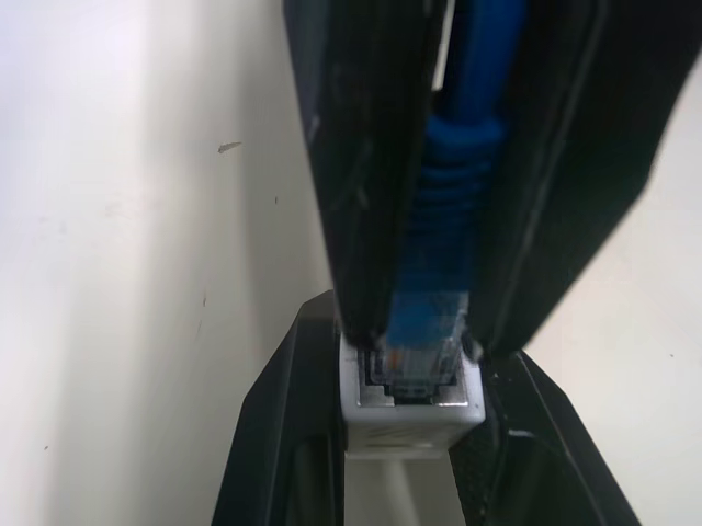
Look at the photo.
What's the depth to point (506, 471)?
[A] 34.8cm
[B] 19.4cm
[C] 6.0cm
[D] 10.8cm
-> [C] 6.0cm
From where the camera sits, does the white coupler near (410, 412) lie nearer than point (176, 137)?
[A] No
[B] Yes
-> [B] Yes
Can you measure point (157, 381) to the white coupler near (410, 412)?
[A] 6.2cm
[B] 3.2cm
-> [A] 6.2cm
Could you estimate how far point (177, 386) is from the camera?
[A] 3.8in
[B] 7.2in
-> [A] 3.8in
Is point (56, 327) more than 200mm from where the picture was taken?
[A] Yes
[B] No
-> [B] No
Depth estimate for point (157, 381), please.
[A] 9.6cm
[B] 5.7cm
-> [A] 9.6cm
